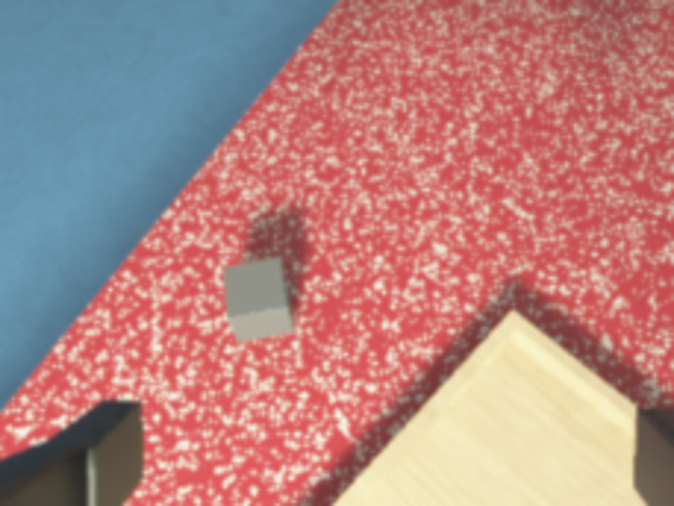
Operator: Out of pixel x=175, y=4 and pixel x=442, y=451, which is closer in?
Robot: Pixel x=442, y=451
Operator: Looking at this photo, what's the depth of the cube seen at x=257, y=301?
Robot: 29.7 centimeters
Operator: From this vantage point, how far off is pixel x=181, y=486?
Robot: 28.6 centimeters
